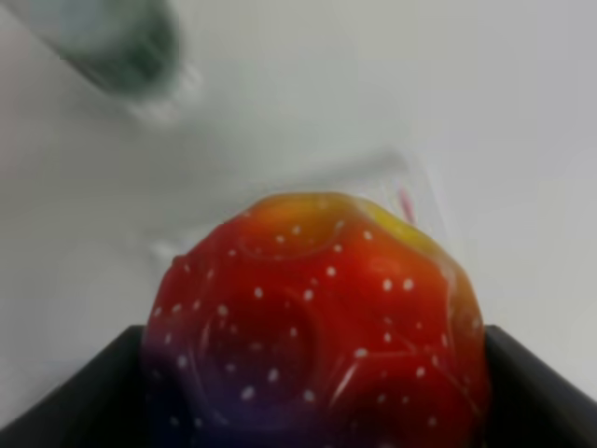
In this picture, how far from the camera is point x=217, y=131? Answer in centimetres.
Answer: 30.6 centimetres.
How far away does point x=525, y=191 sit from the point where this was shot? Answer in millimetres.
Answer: 313 millimetres.
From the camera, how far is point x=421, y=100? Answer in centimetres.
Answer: 31.1 centimetres.
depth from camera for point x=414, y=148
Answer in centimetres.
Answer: 30.1 centimetres.
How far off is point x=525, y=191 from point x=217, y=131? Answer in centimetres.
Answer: 17.1 centimetres.
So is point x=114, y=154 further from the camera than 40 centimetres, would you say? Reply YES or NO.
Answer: NO.
